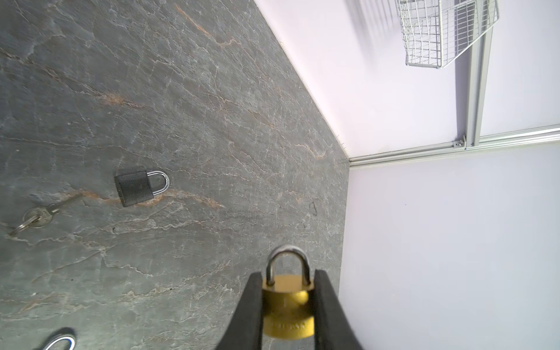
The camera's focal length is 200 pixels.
The point at x=187, y=120 and the point at x=155, y=285: which of them is farther from the lens?

point at x=187, y=120

Depth-wise, the point at x=505, y=320 or the point at x=424, y=116: which comes first?

point at x=505, y=320

Judging from the image, how far is the point at x=155, y=285 from the point at x=424, y=116 (centimeters)? No need to be exact. Leave out the unit.

77

does the point at x=224, y=295 sit closer to the lens than the point at x=272, y=308 does

no

Estimate how far from the lens the point at x=324, y=120 is. [centimeters] No need to be exact. Leave out the unit.

66

Judging from the image, how far is the point at x=187, y=120 from the point at x=324, y=120 (centimeters)? No need to be exact. Leave out the unit.

48

